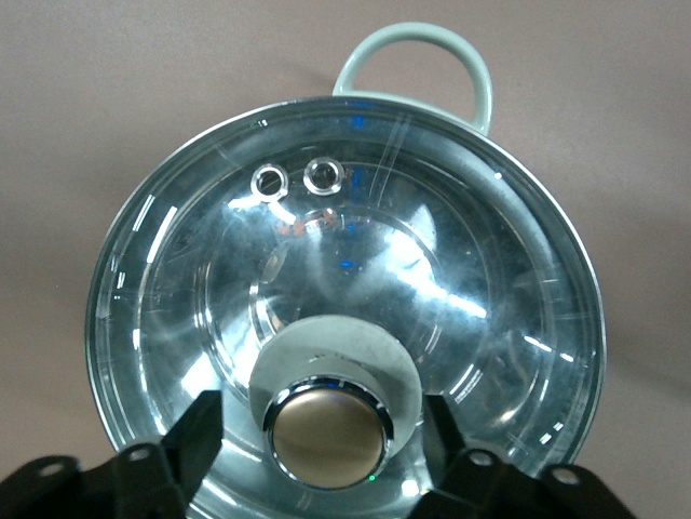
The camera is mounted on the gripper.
Estimate depth: the lid.
=> about 0.200 metres
Would you mind estimating how wide the copper-coloured knob is?
=> about 0.038 metres
Estimate how far the copper-coloured knob @ (329,436) lies from the lid @ (346,261) in the physical scene.
=> about 0.085 metres
Distance of the copper-coloured knob from the lens?
=> about 0.137 metres
